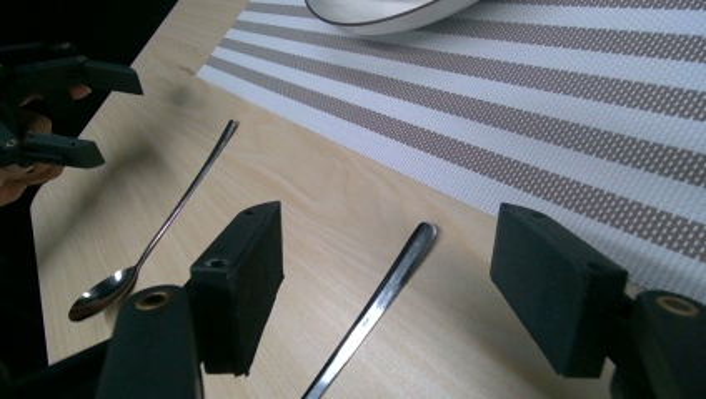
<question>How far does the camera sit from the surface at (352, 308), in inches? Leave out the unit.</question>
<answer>6.4</answer>
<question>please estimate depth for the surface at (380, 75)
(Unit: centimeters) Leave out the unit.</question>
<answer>21.4</answer>
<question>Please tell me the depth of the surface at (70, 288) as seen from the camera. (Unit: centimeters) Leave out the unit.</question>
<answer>32.1</answer>
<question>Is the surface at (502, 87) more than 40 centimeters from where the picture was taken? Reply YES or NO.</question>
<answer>NO.</answer>
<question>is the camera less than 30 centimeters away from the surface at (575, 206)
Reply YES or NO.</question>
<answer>YES.</answer>
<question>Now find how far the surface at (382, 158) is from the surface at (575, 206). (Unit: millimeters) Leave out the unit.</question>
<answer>90</answer>
